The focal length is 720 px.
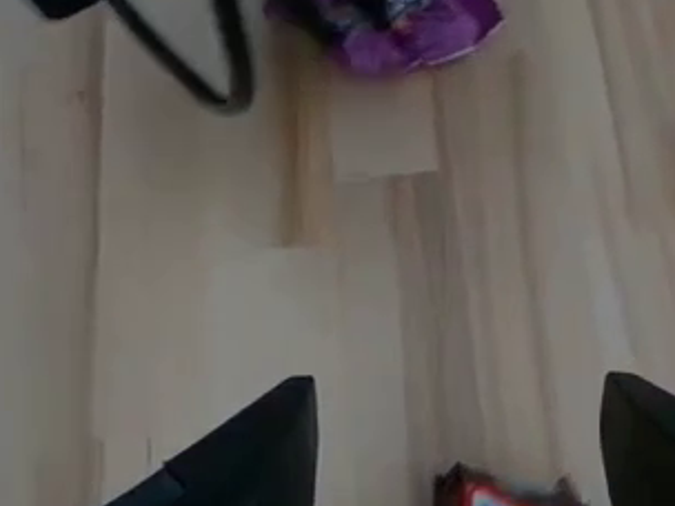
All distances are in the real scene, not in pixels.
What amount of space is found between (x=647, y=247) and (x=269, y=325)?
0.473 ft

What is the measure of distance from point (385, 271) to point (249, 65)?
105 mm

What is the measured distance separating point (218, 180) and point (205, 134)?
22 millimetres

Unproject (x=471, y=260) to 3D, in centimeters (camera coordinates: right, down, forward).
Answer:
(5.1, 0.3, 27.0)

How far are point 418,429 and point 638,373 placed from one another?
81 millimetres

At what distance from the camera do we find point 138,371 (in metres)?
0.266

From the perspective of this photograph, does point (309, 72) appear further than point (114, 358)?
Yes

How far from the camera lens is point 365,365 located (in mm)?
260

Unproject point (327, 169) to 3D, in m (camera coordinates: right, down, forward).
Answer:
(-0.003, -0.033, 0.287)

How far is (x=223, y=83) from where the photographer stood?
0.304 metres

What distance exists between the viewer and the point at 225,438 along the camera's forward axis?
84mm

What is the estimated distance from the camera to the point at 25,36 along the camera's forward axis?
320 millimetres

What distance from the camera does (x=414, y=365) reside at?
0.848ft

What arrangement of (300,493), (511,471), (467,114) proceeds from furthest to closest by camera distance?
1. (467,114)
2. (511,471)
3. (300,493)

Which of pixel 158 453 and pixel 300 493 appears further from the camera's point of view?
pixel 158 453

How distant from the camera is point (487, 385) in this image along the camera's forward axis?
25.4 cm

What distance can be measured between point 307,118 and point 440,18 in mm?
68

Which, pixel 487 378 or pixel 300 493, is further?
pixel 487 378

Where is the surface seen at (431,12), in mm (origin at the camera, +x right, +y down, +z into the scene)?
(39, -98, 298)

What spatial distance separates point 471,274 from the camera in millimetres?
268

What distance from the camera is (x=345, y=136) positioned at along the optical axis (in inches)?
11.49

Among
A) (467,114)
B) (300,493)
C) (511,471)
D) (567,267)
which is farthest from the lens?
(467,114)
